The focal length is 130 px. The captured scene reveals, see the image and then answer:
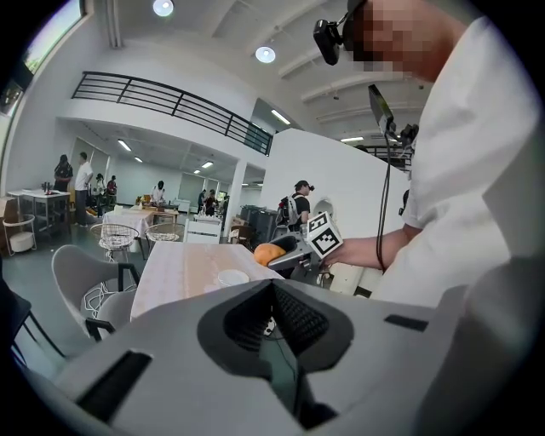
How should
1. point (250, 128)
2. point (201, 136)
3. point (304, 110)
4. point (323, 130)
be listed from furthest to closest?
point (323, 130), point (304, 110), point (250, 128), point (201, 136)

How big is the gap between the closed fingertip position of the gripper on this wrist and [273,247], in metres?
0.230

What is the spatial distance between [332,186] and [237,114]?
3512mm

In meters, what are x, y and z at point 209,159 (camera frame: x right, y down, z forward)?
(-2.274, -2.127, 4.205)

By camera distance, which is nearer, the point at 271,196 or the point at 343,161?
the point at 343,161

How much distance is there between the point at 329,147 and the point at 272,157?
1.960 m

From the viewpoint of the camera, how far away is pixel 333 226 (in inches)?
10.57

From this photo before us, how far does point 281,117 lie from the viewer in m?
5.035

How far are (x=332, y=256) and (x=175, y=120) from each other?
12.626ft

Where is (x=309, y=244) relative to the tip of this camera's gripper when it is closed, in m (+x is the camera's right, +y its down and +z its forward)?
(0.083, 0.013, 0.190)

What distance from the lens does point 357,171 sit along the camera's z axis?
2194 millimetres

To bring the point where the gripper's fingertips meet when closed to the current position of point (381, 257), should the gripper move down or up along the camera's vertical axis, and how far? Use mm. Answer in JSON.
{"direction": "down", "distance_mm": 53}

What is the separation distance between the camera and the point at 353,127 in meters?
5.037

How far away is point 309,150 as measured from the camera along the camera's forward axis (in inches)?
118.13

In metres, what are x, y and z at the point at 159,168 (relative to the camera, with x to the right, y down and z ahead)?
(-5.607, -2.473, 4.965)

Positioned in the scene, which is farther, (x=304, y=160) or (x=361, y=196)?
(x=304, y=160)

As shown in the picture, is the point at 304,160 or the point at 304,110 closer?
the point at 304,160

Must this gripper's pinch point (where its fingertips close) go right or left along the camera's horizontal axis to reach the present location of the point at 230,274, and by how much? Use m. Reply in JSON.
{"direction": "left", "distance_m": 0.226}

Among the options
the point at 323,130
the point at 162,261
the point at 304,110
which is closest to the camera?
the point at 162,261

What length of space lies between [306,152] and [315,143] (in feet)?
1.106

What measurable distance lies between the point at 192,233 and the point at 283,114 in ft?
18.110

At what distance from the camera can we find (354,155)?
87.35 inches

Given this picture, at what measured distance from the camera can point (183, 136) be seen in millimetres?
2375

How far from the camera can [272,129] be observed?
549.7 centimetres

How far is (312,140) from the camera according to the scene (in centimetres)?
295.3

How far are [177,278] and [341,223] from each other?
8.537 ft

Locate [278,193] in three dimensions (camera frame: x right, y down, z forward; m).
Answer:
(0.171, -0.687, 3.637)
